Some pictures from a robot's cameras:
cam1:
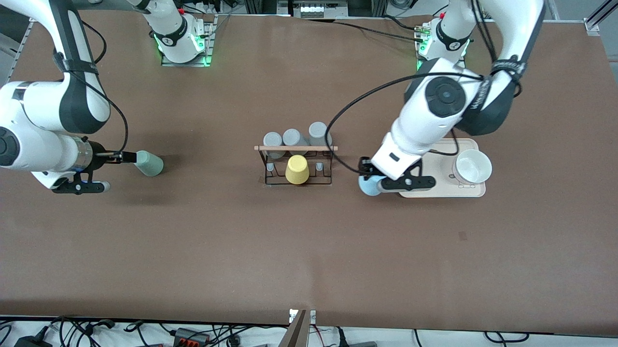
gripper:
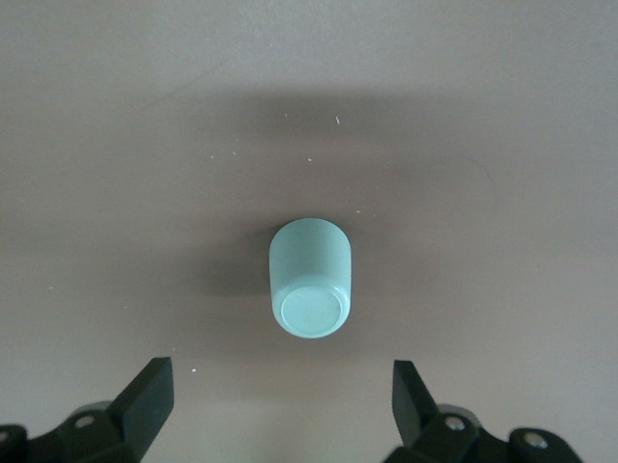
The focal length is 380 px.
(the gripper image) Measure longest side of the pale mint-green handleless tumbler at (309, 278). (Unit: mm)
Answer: close to 101 mm
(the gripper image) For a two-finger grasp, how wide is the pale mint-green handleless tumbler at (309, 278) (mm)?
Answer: Best guess: 63 mm.
